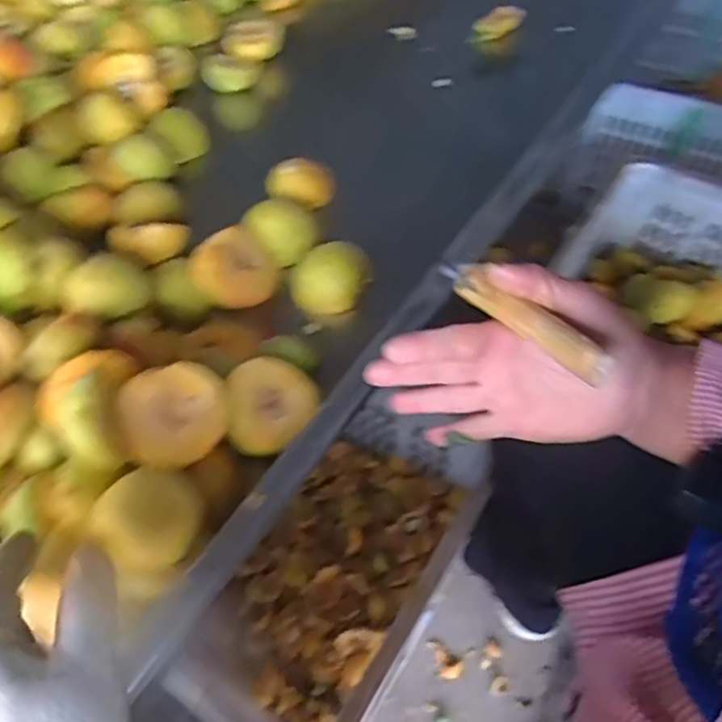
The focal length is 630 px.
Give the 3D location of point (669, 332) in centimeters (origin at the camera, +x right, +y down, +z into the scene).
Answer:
(41.4, -3.9, 84.1)

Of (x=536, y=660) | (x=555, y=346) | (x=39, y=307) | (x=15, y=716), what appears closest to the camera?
(x=15, y=716)

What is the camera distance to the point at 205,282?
55.0cm

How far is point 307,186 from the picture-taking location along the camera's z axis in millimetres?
622

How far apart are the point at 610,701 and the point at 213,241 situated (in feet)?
1.49

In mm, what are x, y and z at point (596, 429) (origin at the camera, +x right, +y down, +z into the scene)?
(140, 41, 372)

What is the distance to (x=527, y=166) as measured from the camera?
110.9 cm

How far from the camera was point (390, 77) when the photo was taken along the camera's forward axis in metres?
0.74

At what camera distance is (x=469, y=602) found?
2.608 ft

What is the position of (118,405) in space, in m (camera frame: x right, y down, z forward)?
(-0.166, 0.030, 0.428)

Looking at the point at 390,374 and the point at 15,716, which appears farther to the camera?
the point at 390,374

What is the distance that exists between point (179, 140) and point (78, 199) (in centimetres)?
13.5

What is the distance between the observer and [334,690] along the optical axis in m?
0.65

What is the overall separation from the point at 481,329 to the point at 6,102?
0.52 meters

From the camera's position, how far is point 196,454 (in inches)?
17.48

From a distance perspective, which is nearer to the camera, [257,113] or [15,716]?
[15,716]

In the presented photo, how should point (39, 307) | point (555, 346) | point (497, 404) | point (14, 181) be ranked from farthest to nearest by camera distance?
1. point (14, 181)
2. point (39, 307)
3. point (497, 404)
4. point (555, 346)

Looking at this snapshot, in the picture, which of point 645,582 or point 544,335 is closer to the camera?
point 544,335

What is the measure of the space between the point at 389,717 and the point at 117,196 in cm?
66.3

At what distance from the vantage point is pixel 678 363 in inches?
13.69

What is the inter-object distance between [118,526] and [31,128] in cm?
45.1

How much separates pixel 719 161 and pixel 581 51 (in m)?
0.35

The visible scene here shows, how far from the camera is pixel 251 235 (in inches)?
23.20
